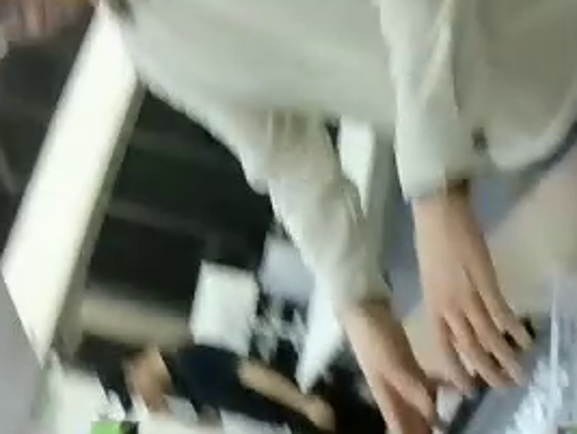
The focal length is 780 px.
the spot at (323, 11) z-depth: 0.86m.
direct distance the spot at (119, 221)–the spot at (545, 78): 5.44m.
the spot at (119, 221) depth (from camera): 6.07m.
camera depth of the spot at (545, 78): 0.88m.
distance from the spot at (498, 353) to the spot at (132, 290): 5.85m.
